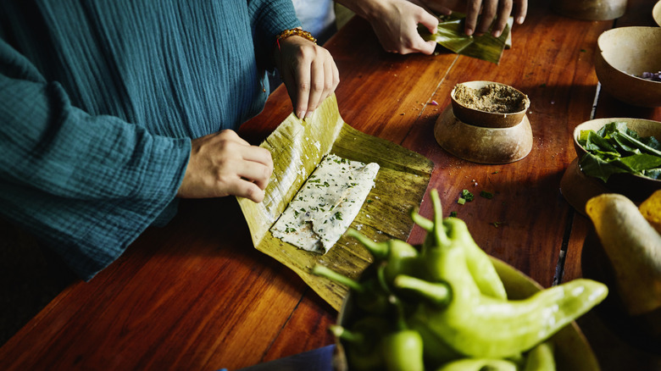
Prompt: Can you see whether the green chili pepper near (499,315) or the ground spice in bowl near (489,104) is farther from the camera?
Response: The ground spice in bowl

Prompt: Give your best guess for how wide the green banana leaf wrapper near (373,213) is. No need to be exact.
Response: Approx. 25 centimeters

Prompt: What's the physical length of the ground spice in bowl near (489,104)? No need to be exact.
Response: Approx. 11 centimeters

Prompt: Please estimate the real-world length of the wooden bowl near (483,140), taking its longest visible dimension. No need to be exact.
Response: Approx. 15 centimeters

